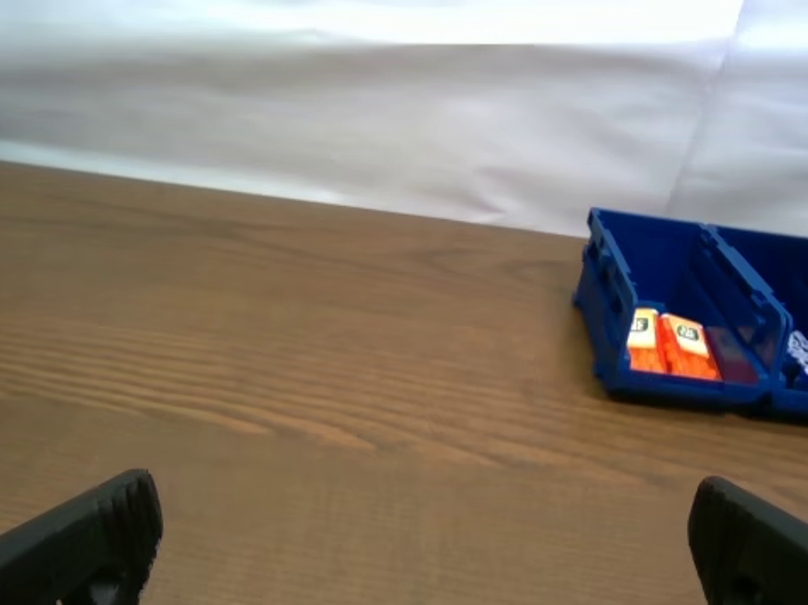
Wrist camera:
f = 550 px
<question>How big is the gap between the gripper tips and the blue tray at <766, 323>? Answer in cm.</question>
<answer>Around 34.8 cm</answer>
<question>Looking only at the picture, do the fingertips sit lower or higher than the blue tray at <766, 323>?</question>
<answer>Lower</answer>
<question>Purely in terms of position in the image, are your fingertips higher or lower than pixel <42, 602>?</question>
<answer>Higher</answer>
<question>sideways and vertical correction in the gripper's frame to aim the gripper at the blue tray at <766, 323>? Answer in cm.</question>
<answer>21.4 cm to the right, then 9.5 cm down</answer>
